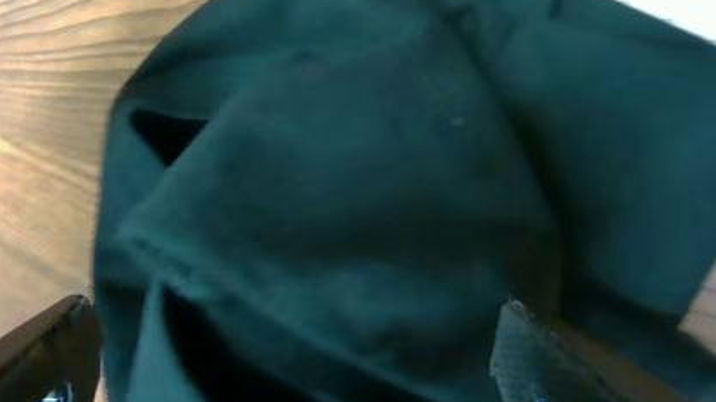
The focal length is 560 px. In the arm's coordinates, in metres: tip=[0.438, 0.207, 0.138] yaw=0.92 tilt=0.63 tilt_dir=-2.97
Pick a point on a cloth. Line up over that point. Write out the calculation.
Cloth: pixel (408, 192)
Going straight down, the gripper lands at: (388, 263)
Offset right in the image: about 0.001 m
Offset up in the image: about 0.016 m
Image right, in the arm's axes = (cos(yaw), sin(yaw)) = (cos(0.92), sin(0.92)) = (0.606, 0.796)
Image up, in the arm's axes = (-sin(yaw), cos(yaw)) = (-0.796, 0.606)
Move = offset right * image right + offset up * image up = 0.001 * (0.606, 0.796) + 0.016 * (-0.796, 0.606) = (-0.012, 0.010) m
New position = tip + move = (0.438, 0.207) + (-0.012, 0.010) = (0.426, 0.217) m
Distance to move = sqrt((-0.012)^2 + 0.010^2) = 0.016 m
Lined up before the move (within 0.02 m)? 0.016 < 0.02, so yes
